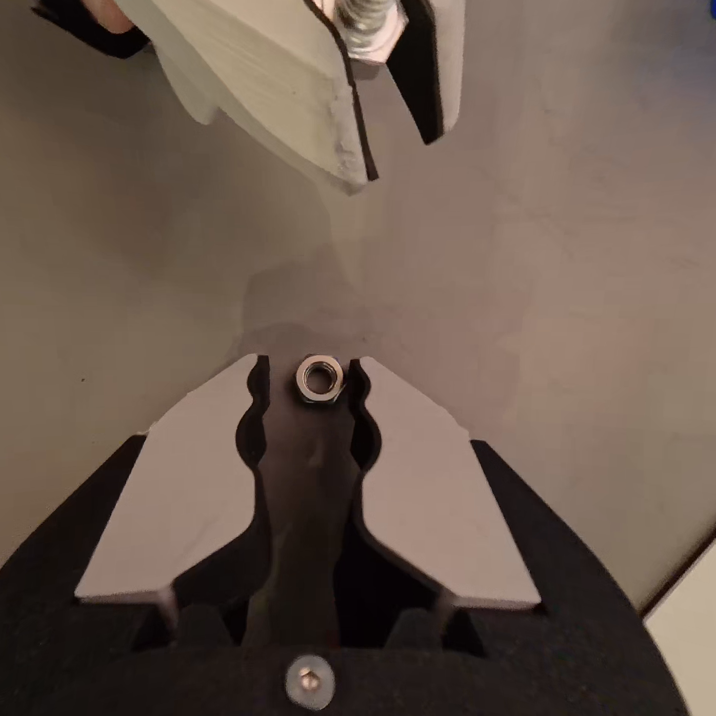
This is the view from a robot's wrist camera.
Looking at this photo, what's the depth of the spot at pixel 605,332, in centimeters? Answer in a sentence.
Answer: The range from the camera to the spot at pixel 605,332 is 16.6 centimeters.
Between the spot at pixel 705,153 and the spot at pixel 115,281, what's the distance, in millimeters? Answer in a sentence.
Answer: As the crow flies, the spot at pixel 705,153 to the spot at pixel 115,281 is 233 millimeters.
